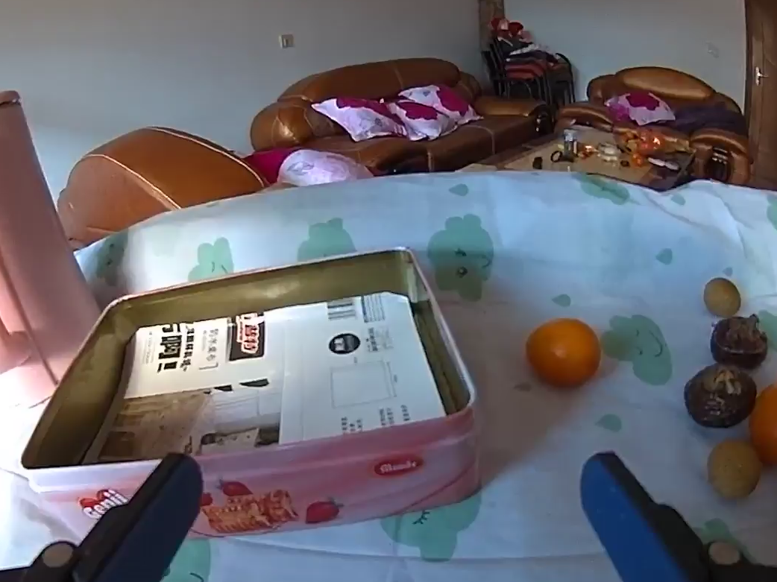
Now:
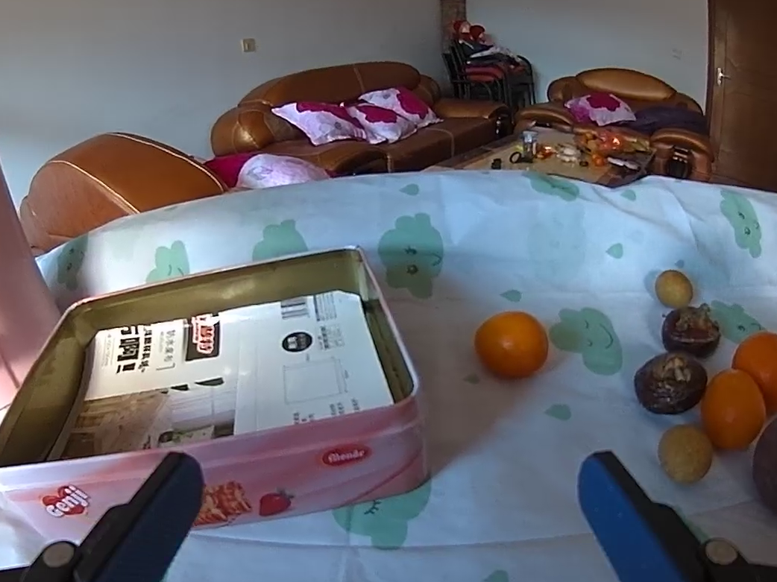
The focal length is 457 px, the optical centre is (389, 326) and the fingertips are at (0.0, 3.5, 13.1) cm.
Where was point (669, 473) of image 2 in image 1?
[717, 488]
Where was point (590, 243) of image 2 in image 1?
[639, 248]
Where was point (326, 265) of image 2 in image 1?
[375, 266]
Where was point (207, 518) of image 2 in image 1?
[251, 524]
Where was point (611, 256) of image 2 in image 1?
[661, 262]
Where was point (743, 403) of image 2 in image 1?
out of view
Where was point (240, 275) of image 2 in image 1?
[286, 274]
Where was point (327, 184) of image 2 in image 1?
[374, 183]
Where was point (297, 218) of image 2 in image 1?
[344, 217]
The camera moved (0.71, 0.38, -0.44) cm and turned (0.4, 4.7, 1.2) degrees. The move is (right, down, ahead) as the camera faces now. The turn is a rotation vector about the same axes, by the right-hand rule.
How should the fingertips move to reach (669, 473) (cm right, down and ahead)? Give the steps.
Same point in image 1: (717, 488)
Lens distortion: too large to triangulate
Depth ≈ 16.5 cm
Right of the camera ≈ 12.3 cm
Down from the camera ≈ 6.4 cm
From the fingertips = (right, down, depth) - fingertips = (12.3, 6.4, 16.5) - (0.0, 3.5, 13.1) = (12.3, 2.9, 3.4) cm
Between the fingers? no
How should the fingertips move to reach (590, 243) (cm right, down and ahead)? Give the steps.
Same point in image 1: (639, 248)
Lens distortion: too large to triangulate
Depth ≈ 30.6 cm
Right of the camera ≈ 14.7 cm
Down from the camera ≈ -6.1 cm
From the fingertips = (right, down, depth) - fingertips = (14.7, -6.1, 30.6) - (0.0, 3.5, 13.1) = (14.7, -9.6, 17.5) cm
Between the fingers? no
